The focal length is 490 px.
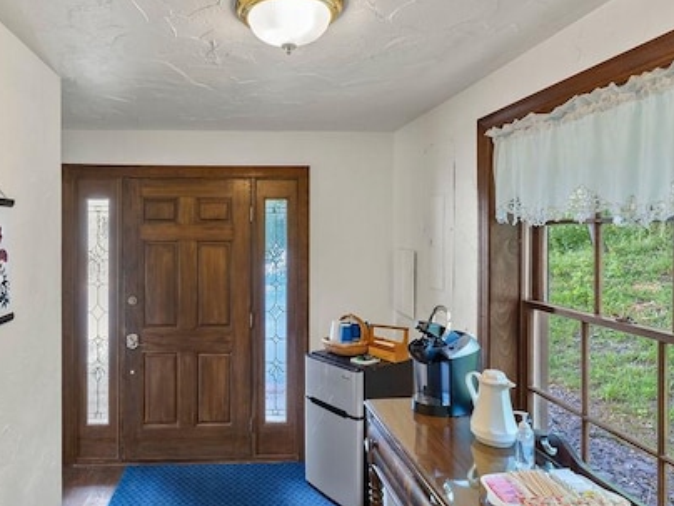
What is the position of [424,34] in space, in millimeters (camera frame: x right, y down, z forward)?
(299, -774, 1798)

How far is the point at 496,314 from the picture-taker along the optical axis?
7.55 ft

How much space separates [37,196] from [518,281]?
2.09 m

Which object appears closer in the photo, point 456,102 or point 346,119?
point 456,102

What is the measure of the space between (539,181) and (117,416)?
2938 millimetres

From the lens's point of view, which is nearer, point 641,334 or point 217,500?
point 641,334

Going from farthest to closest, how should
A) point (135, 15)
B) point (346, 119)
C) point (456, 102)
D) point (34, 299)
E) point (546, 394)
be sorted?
point (346, 119), point (456, 102), point (546, 394), point (34, 299), point (135, 15)

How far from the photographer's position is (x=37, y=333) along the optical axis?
6.13 ft

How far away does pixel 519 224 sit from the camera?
7.59 feet

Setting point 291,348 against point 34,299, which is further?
point 291,348

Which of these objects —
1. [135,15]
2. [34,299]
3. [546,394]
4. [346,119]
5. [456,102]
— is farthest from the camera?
[346,119]

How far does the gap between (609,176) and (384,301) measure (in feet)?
6.99

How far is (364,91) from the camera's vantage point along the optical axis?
248cm

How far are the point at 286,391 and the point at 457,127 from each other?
2068mm

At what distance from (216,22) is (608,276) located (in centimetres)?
161

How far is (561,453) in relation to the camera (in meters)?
1.71

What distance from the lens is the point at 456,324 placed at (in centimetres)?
263

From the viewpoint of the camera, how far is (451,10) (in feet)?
5.32

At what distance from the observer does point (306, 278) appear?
3457 millimetres

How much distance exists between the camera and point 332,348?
3079mm

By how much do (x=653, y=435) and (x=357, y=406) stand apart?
146cm

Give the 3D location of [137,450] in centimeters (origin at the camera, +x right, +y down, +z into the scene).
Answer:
(-137, 135, 325)

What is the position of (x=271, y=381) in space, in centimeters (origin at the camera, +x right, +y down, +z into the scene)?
(-48, 90, 346)
